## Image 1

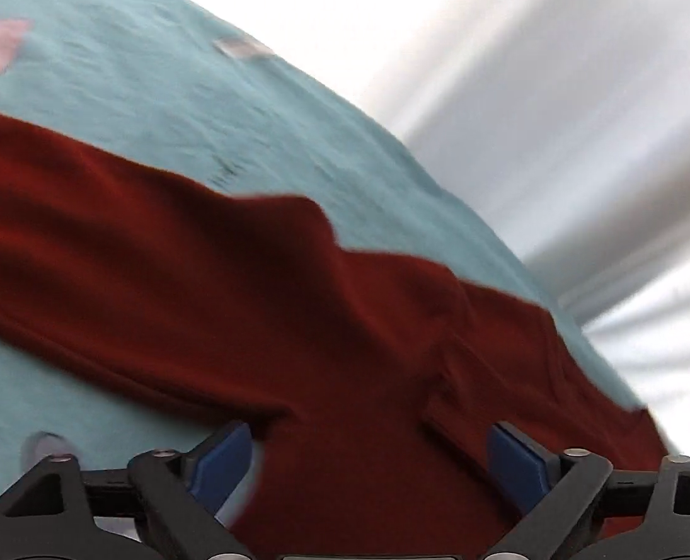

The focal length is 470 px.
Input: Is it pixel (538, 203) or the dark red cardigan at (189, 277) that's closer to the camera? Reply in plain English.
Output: The dark red cardigan at (189, 277), by the look of it.
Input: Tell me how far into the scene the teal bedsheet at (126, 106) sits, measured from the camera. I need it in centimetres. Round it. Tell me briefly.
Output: 28 centimetres from the camera.
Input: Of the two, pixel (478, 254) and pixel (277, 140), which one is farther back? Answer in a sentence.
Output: Pixel (478, 254) sits farther back.
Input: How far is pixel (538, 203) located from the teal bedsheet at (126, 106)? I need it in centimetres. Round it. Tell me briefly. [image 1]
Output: Roughly 39 centimetres in a straight line.
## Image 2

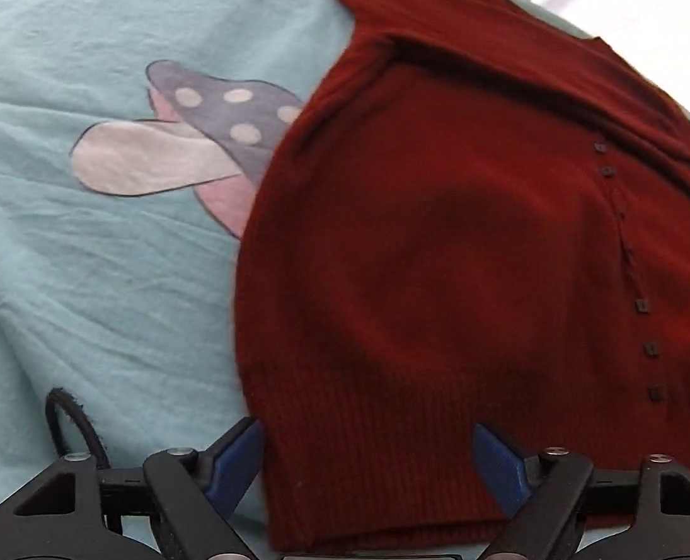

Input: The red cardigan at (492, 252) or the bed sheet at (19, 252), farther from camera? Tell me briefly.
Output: Farther: the red cardigan
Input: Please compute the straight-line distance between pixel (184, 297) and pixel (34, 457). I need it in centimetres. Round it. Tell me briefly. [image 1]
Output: About 11 centimetres, straight-line.
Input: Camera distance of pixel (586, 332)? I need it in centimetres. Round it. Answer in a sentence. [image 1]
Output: That's 53 centimetres.
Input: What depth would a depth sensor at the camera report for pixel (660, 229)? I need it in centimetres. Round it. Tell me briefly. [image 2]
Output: Looks like 31 centimetres.
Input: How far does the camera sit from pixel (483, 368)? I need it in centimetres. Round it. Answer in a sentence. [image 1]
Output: I'd estimate 29 centimetres.
